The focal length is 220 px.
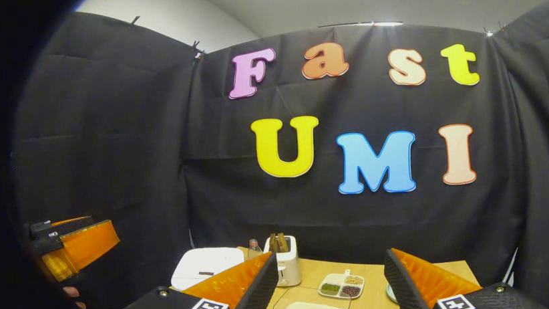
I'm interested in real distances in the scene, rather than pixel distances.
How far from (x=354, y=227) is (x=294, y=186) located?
1.148 feet

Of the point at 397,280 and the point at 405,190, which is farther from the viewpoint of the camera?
the point at 405,190

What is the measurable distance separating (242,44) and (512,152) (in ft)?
5.350

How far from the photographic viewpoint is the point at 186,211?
1202mm

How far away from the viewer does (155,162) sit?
3.645ft

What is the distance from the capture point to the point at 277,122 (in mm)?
1017

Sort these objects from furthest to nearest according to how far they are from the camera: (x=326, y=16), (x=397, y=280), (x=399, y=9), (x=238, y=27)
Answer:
1. (x=238, y=27)
2. (x=326, y=16)
3. (x=399, y=9)
4. (x=397, y=280)

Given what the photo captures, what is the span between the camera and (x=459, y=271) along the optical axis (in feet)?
1.502

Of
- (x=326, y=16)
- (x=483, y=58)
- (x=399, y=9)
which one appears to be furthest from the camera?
(x=326, y=16)

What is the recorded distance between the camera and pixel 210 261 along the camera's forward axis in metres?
0.625

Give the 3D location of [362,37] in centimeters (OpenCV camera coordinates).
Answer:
(41.3, -70.9, 90.0)

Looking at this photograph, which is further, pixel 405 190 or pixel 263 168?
pixel 263 168

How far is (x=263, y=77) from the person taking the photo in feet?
3.563

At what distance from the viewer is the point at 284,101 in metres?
1.022

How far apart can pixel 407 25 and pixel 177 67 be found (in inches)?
56.61

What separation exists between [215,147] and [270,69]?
0.553 meters

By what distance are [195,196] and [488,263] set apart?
1599 mm

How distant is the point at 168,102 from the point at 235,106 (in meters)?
0.467

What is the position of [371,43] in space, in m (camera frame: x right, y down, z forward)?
(0.452, -0.670, 0.890)

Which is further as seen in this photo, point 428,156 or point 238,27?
point 238,27

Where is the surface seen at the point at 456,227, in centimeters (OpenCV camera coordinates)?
(77.7, 36.6, 63.4)

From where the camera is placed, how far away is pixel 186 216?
1197mm

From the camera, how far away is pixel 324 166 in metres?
0.931
